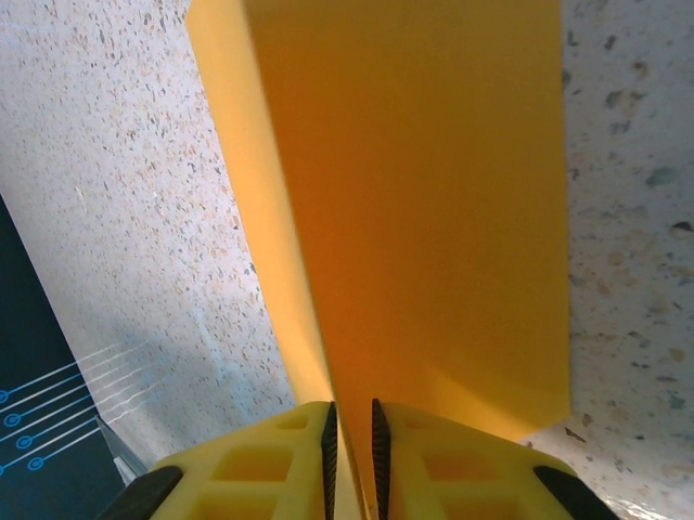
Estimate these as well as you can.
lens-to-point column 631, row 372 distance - 7.5 cm
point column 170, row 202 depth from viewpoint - 18.3 cm
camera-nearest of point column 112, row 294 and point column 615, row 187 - Point column 615, row 187
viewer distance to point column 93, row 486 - 64.1 cm
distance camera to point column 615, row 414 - 8.0 cm
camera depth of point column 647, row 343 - 7.2 cm
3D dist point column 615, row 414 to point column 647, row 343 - 1.7 cm
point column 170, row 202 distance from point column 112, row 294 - 16.6 cm
